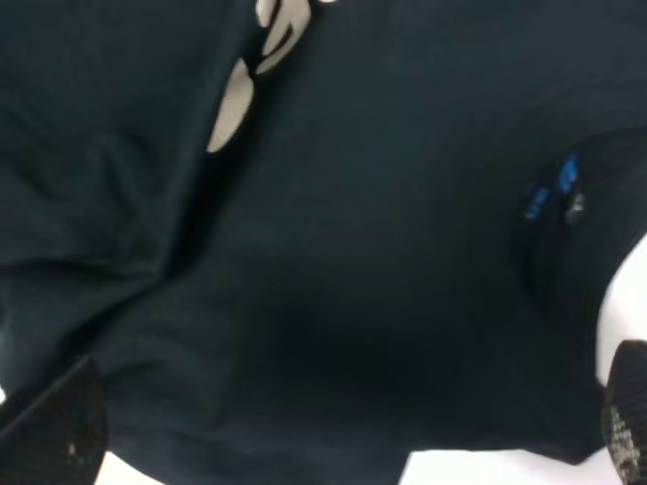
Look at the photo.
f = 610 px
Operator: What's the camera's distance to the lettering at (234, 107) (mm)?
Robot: 230 millimetres
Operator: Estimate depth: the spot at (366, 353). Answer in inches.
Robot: 8.9 inches
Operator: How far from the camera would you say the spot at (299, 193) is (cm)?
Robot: 23.2 centimetres
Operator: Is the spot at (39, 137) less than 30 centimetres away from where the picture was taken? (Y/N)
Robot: Y
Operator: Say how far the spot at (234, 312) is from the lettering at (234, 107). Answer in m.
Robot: 0.076 metres
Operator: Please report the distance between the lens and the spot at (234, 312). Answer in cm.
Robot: 22.2 centimetres
